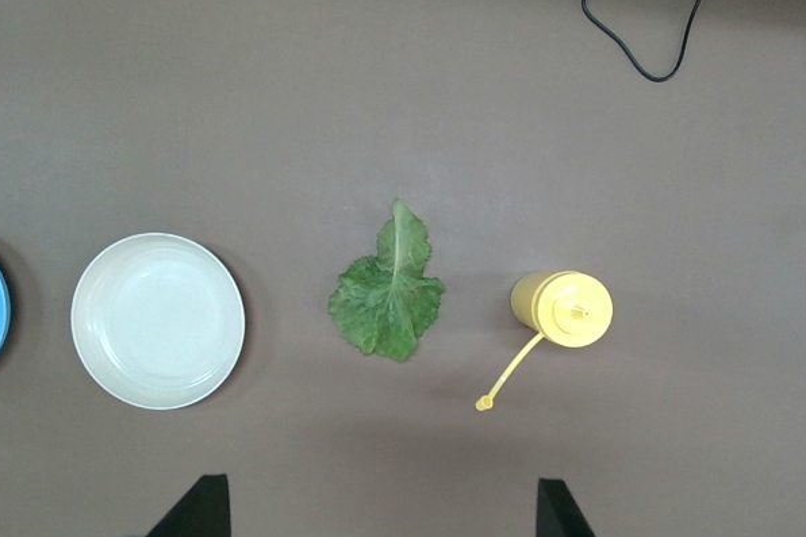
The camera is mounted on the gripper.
**Question:** Tell me the up/down offset of the leaf at x=384, y=305 relative to the end effector's line of sight in the wrist image.
**Answer:** up: 0.7cm

**Question:** Tell me the sideways distance I'd have to cover to line up with the leaf at x=384, y=305.
**Answer:** left: 2.7cm

**Question:** depth from camera for the leaf at x=384, y=305
**Answer:** around 57.9cm

